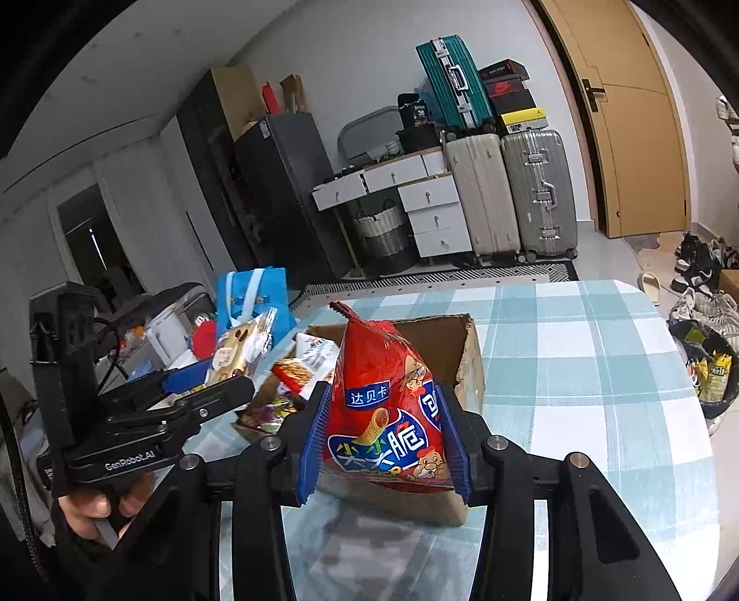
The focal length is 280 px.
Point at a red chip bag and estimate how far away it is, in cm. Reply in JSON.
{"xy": [383, 431], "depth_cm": 9.8}
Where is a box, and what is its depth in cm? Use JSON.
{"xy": [447, 510], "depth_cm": 17.8}
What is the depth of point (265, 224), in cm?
243.8
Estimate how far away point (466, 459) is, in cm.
7.2
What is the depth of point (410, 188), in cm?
172.0
